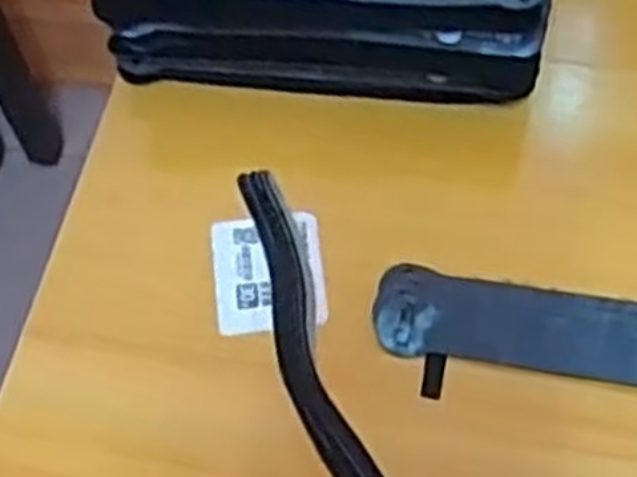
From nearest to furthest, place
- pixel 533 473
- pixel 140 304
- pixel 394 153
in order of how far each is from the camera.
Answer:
1. pixel 533 473
2. pixel 140 304
3. pixel 394 153

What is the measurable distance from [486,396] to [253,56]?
20.2 centimetres

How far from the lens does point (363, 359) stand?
0.457m

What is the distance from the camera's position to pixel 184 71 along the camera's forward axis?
537mm

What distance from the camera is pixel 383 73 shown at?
20.34 inches

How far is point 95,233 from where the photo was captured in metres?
0.493

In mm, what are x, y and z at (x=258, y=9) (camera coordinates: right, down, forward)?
(-27, -106, 506)

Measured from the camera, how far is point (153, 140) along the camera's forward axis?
0.529 meters

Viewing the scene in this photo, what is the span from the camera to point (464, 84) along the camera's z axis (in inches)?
19.90

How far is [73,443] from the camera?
45.0 centimetres

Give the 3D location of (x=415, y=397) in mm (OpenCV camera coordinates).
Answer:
(42, 69, 450)

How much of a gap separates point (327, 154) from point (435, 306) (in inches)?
4.84

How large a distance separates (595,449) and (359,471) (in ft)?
0.600

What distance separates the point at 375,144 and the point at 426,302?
0.125 m

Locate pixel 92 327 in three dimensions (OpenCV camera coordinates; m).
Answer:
(-0.100, 0.040, 0.473)

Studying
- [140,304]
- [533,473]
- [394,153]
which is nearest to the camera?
[533,473]

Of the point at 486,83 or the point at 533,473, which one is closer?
the point at 533,473

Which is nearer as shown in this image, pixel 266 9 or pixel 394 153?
pixel 266 9

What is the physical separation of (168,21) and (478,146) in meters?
0.174

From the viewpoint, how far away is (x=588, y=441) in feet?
1.445

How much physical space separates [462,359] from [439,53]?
0.143 m

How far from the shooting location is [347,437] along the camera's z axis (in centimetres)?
29.8

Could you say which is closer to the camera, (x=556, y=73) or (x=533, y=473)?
(x=533, y=473)
